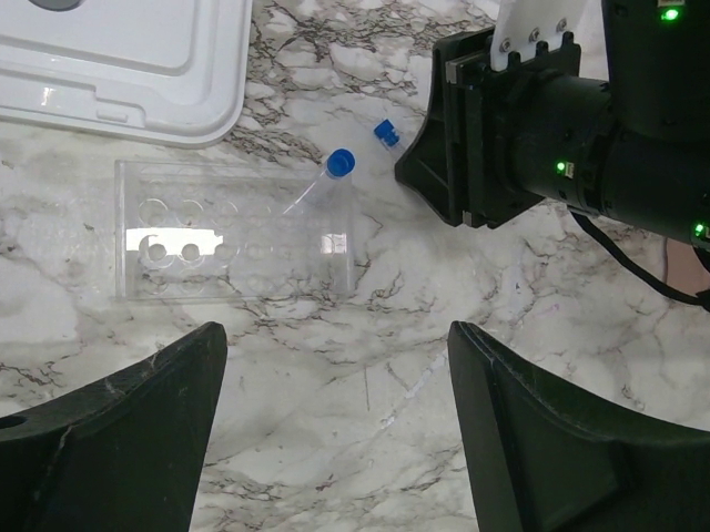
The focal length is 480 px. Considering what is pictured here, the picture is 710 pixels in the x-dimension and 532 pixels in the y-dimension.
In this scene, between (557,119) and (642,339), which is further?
(642,339)

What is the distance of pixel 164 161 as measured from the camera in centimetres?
29.7

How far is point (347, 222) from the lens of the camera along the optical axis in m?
0.329

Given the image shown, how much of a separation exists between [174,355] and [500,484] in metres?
0.077

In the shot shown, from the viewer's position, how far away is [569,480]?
67 millimetres

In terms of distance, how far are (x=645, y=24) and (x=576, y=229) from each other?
0.896ft

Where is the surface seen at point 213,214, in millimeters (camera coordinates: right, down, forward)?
(-89, -32, 304)

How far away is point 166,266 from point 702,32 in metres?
0.274

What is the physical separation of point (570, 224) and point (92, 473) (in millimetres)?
384

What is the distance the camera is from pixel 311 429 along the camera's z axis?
0.313m

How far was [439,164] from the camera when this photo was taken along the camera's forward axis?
0.946 ft

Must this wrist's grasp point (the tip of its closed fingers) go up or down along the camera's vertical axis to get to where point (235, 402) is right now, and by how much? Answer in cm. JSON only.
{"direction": "down", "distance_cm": 6.5}

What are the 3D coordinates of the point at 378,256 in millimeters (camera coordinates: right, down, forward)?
(17, -6, 334)

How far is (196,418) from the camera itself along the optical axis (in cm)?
11.9

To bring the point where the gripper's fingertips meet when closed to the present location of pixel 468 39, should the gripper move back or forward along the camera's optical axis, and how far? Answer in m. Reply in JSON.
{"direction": "forward", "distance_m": 0.070}

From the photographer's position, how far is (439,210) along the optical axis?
0.299m

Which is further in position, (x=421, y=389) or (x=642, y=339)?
(x=642, y=339)

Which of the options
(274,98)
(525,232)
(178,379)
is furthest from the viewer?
(525,232)

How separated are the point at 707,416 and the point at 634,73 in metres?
0.401

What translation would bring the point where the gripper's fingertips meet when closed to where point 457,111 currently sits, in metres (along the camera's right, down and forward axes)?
(0.055, -0.095, 0.083)

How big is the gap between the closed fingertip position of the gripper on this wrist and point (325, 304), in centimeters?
17.3

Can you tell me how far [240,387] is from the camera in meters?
0.302

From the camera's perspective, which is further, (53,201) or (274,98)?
(274,98)

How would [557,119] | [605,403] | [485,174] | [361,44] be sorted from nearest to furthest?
[605,403]
[557,119]
[485,174]
[361,44]

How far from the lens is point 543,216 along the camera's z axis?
0.377 m

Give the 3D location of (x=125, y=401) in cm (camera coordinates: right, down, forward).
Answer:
(-4.0, 2.4, 8.4)

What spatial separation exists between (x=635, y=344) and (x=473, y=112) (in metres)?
0.287
